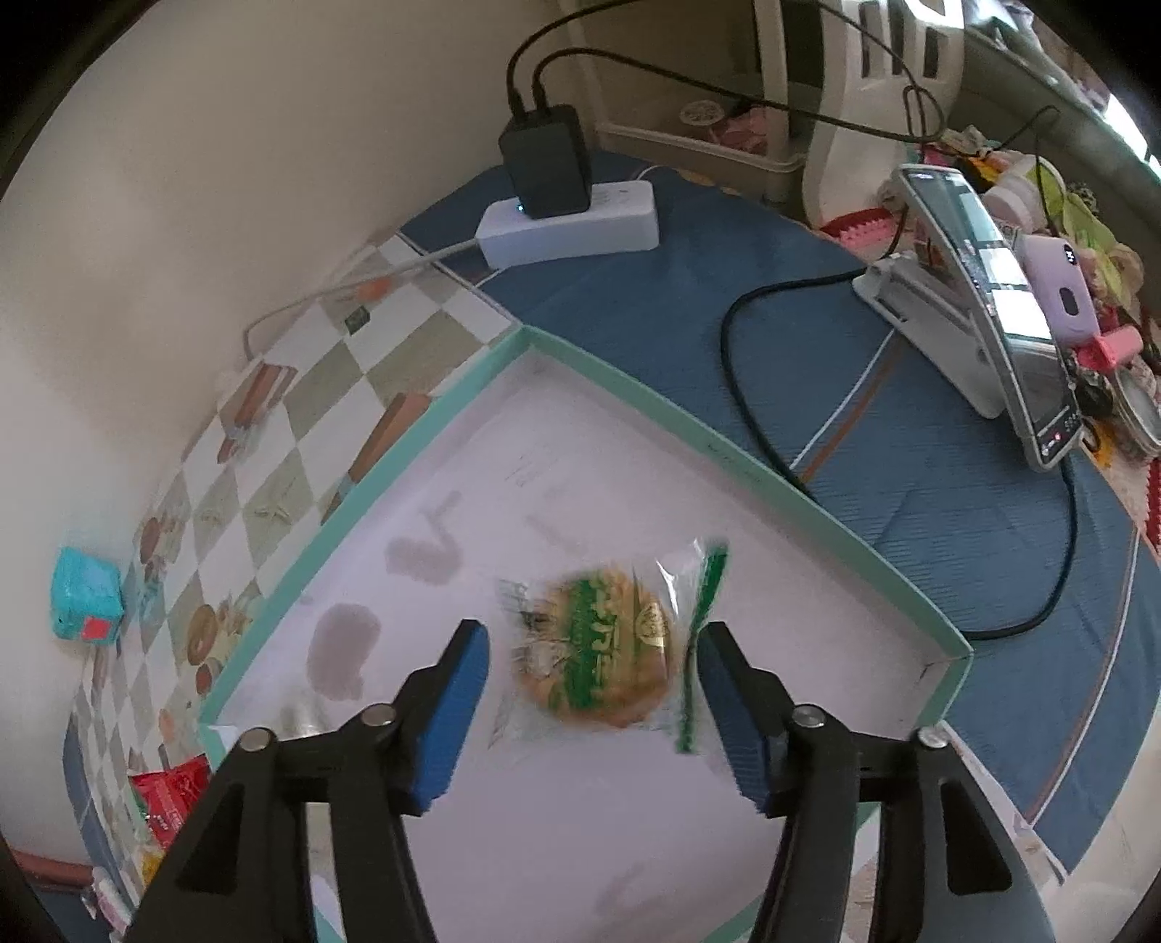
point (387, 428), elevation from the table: 0.0 centimetres
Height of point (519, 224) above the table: 2.7 centimetres
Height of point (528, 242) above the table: 1.5 centimetres
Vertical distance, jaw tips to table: 4.1 centimetres
